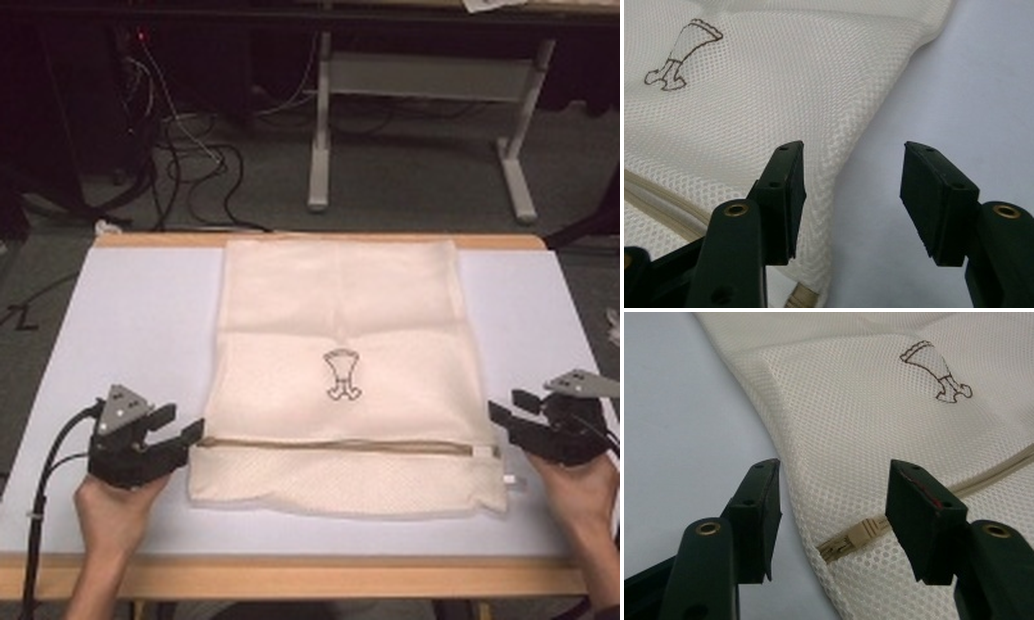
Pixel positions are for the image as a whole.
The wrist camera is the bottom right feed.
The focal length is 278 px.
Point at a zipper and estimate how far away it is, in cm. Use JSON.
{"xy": [850, 538], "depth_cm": 15.5}
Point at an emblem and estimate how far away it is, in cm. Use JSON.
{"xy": [937, 371], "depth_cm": 27.7}
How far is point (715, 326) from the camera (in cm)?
29.4
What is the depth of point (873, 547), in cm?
15.0
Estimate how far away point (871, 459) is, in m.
0.202
